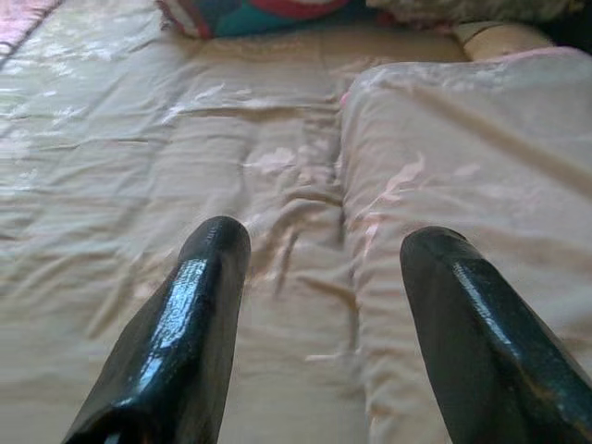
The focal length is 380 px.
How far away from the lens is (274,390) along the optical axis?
36.7 cm

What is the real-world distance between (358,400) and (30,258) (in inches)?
17.20

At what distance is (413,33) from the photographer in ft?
2.741

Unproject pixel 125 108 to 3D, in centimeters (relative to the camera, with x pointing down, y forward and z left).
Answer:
(-21.3, 68.5, 32.6)

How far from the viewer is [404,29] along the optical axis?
0.849 metres

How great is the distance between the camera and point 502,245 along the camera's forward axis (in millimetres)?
327

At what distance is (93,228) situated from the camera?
1.643ft

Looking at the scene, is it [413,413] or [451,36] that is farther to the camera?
[451,36]

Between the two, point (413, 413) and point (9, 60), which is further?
point (9, 60)

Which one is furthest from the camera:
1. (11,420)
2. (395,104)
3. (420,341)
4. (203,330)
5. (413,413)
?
(395,104)

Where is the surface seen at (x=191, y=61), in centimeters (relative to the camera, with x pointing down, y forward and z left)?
(-34.8, 79.4, 23.3)

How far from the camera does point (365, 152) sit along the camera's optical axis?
47.2cm

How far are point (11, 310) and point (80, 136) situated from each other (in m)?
0.328

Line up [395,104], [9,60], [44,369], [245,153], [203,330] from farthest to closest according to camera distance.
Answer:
[9,60]
[245,153]
[395,104]
[44,369]
[203,330]

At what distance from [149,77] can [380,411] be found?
74.8 cm

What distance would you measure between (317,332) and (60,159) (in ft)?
1.650

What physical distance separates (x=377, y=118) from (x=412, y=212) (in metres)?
0.178

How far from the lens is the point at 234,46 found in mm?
831

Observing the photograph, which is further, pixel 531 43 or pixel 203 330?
pixel 531 43

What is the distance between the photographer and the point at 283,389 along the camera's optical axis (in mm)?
367

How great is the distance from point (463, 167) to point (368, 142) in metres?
0.123

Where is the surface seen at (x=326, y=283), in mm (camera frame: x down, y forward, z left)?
(72, 439, -31)

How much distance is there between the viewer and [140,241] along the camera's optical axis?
484mm
